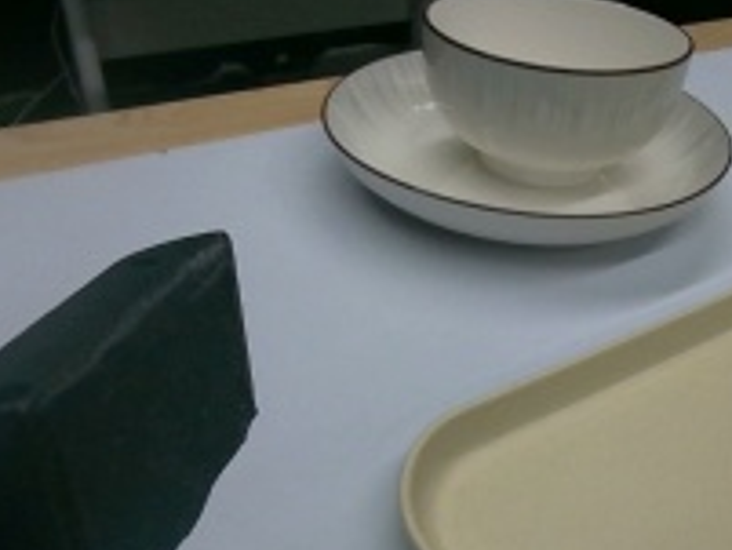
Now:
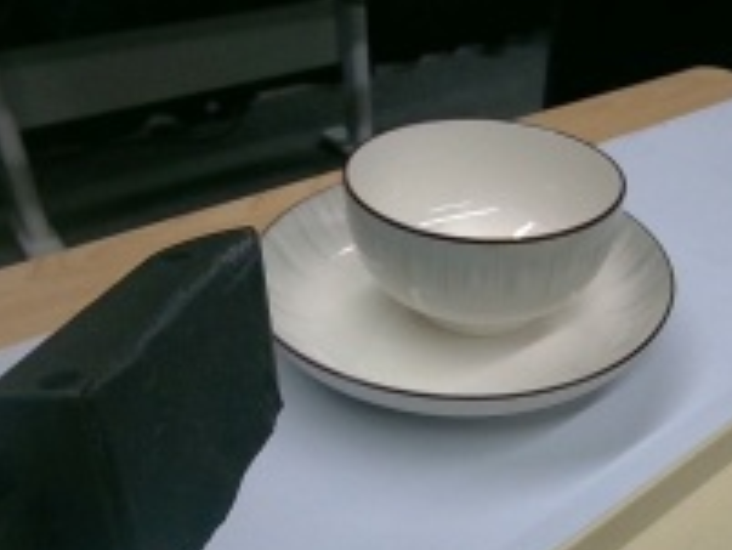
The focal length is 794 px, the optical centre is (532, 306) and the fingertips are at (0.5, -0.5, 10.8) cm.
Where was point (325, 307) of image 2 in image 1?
[396, 153]
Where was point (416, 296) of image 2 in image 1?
[487, 137]
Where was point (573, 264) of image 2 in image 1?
[636, 112]
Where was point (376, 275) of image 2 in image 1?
[451, 119]
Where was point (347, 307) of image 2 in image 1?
[418, 154]
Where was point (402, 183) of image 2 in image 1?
[477, 28]
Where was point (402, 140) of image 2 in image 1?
out of view
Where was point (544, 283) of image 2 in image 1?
[608, 125]
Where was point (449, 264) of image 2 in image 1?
[519, 97]
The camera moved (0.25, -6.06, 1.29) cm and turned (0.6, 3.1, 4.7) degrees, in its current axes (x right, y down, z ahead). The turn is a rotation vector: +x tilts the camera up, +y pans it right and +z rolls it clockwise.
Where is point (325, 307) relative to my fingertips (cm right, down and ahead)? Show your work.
Match in image 1: (396, 153)
Lens distortion: small
With the camera's turn undone = (396, 153) rotated by (-0.6, -3.1, -4.7) degrees = (340, 173)
Shift in y = 173 - 307 = -134 px
Pixels from centre = 173 - 306 = -133 px
Depth = (focal length * move down - pixels from centre * move ahead) / shift = (794 * (-6.06) - (-133) * 1.29) / (-134) = (-4811.64 - (-171.57)) / (-134) = -4640.07 / (-134) = 34.6 cm
Right of the camera = (x - centre x) * depth / focal length = (325 - 532) * 34.6 / 794 = -9.0 cm
Down from the camera = (y - centre y) * depth / focal length = (307 - 306) * 34.6 / 794 = 0.0 cm
From the fingertips = (right, down, depth) - fingertips = (-9.0, 0.0, 34.6) - (0.5, -0.5, 10.8) = (-9.5, 0.5, 23.8) cm
Between the fingers? no
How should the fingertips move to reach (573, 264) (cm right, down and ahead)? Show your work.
Match in image 1: (636, 112)
Lens distortion: small
With the camera's turn undone = (636, 112) rotated by (-0.6, -3.1, -4.7) degrees = (577, 116)
Shift in y = 116 - 264 = -148 px
Pixels from centre = 116 - 306 = -190 px
Depth = (focal length * move down - pixels from centre * move ahead) / shift = (794 * (-6.06) - (-190) * 1.29) / (-148) = (-4811.64 - (-245.1)) / (-148) = -4566.54 / (-148) = 30.9 cm
Right of the camera = (x - centre x) * depth / focal length = (573 - 532) * 30.9 / 794 = 1.6 cm
Down from the camera = (y - centre y) * depth / focal length = (264 - 306) * 30.9 / 794 = -1.6 cm
From the fingertips = (right, down, depth) - fingertips = (1.6, -1.6, 30.9) - (0.5, -0.5, 10.8) = (1.1, -1.1, 20.1) cm
Between the fingers? no
